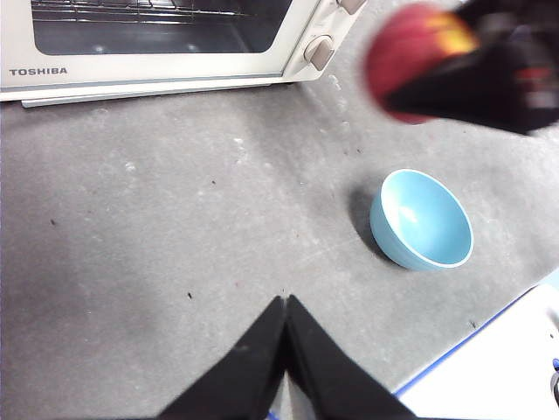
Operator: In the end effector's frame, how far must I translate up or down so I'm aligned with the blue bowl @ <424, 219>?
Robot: It's 11.1 centimeters down in the gripper's frame.
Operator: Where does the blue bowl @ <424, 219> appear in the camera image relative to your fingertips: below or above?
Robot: The blue bowl @ <424, 219> appears above the fingertips in the camera image.
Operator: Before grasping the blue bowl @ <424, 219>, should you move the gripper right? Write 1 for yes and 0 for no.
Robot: 1
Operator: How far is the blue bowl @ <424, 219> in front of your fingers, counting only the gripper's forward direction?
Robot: Looks like 35.2 centimeters.
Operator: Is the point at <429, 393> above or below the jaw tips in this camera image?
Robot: The point at <429, 393> appears below the jaw tips in the camera image.
